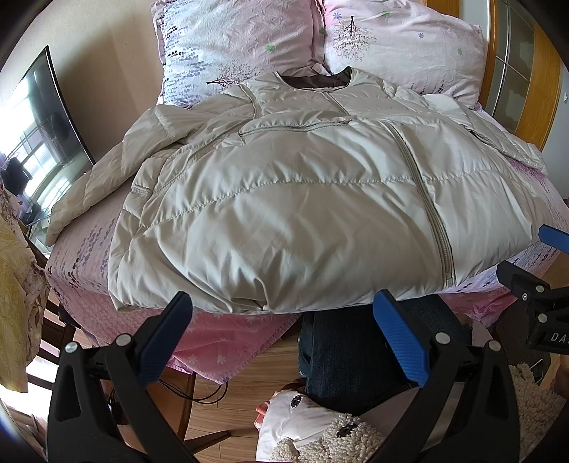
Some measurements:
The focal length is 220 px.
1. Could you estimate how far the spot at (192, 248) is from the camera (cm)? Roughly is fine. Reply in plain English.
Roughly 14 cm.
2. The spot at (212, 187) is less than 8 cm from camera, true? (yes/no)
No
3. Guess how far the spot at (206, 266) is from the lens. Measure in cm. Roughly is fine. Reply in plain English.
The camera is 13 cm from the spot at (206, 266).
